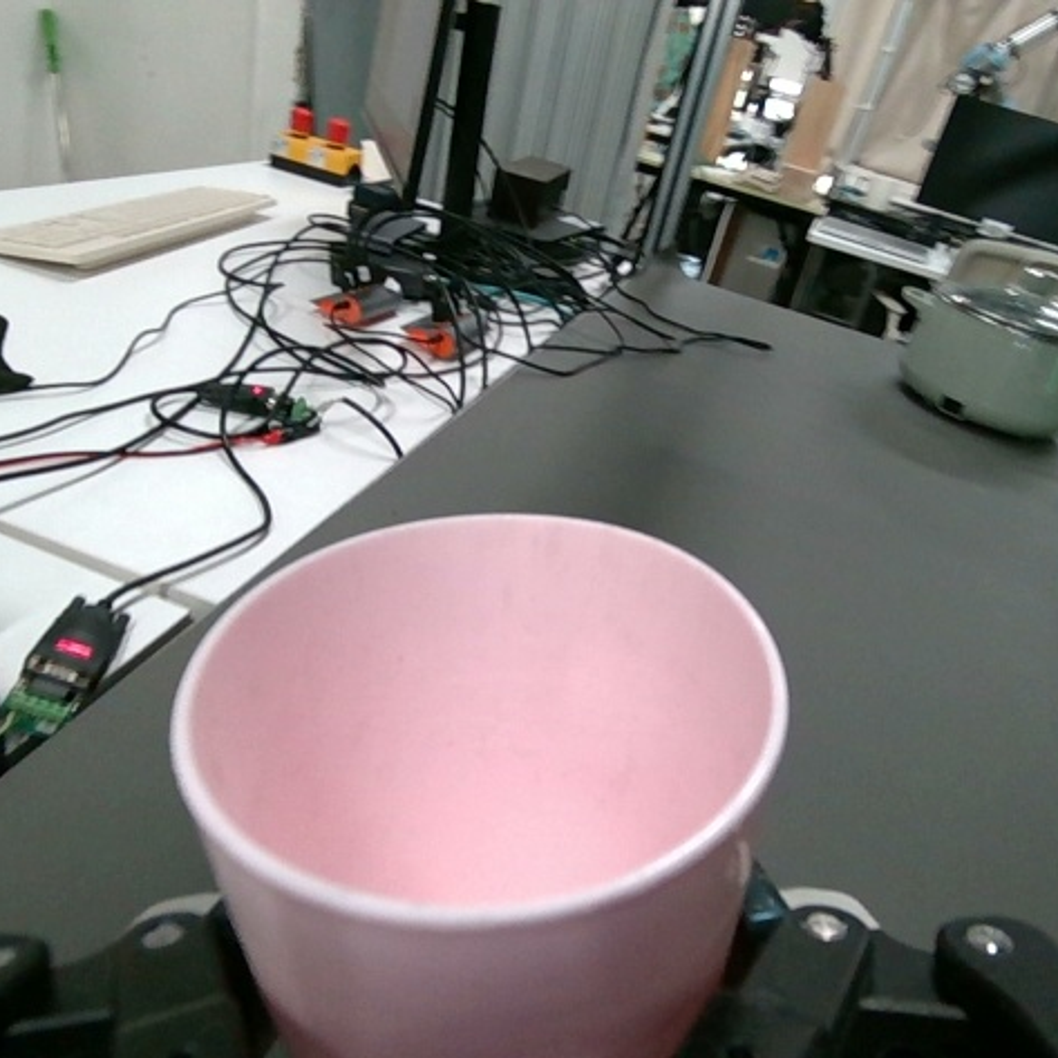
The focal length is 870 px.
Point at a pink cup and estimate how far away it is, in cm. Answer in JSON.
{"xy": [477, 748], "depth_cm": 15.5}
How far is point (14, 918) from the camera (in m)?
0.329
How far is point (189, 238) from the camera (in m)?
1.075
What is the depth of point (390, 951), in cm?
8.4
